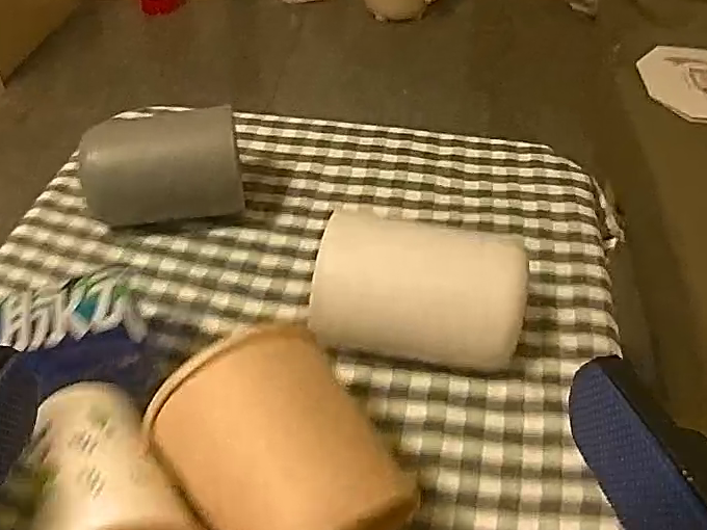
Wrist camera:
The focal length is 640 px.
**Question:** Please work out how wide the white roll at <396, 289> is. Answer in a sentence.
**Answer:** The width across the white roll at <396, 289> works out to 6.7 centimetres.

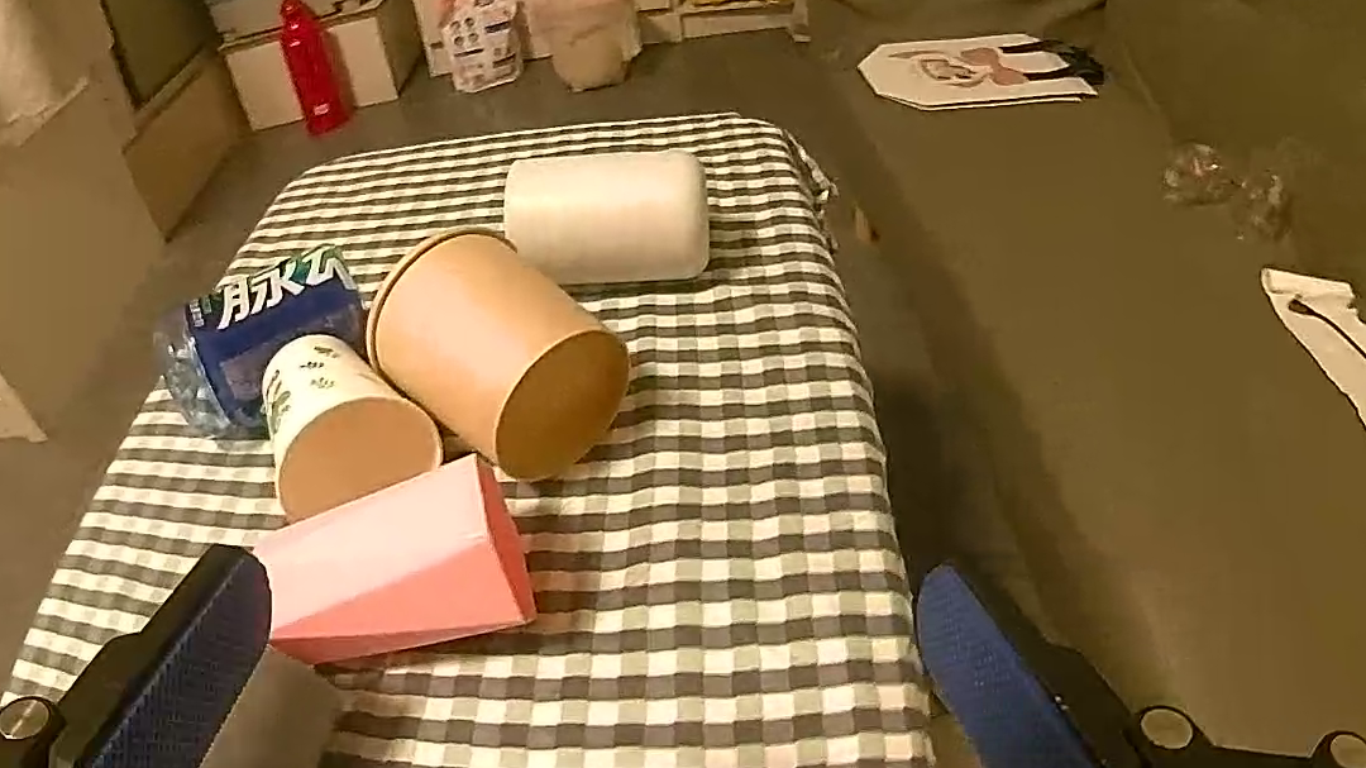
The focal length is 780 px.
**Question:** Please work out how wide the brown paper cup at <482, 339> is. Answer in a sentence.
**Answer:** The width across the brown paper cup at <482, 339> works out to 7.2 centimetres.

